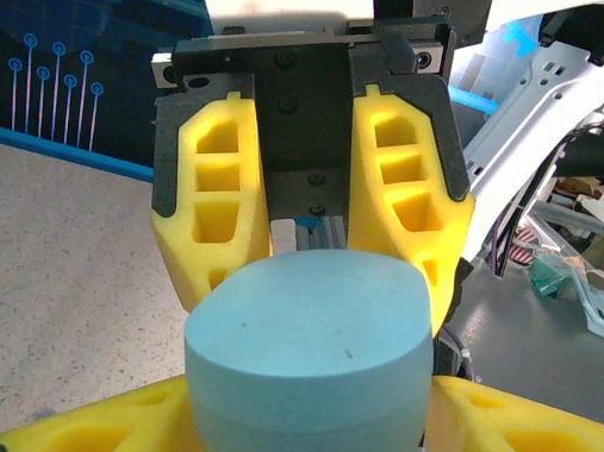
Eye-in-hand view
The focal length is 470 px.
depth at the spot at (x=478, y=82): 68 cm
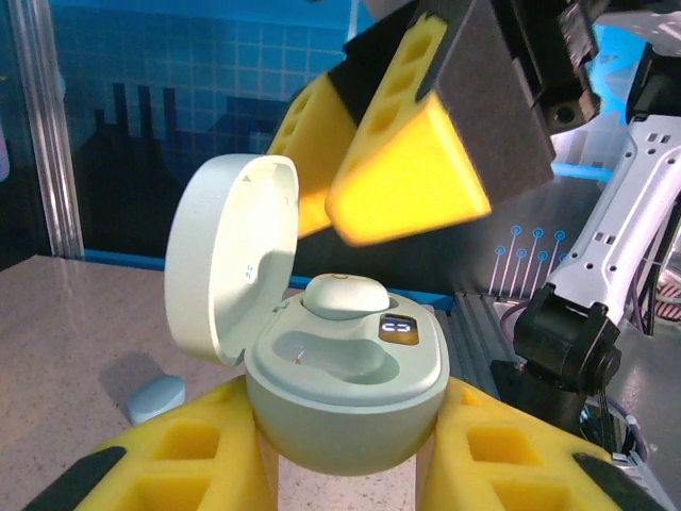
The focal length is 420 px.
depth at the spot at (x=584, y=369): 37 cm
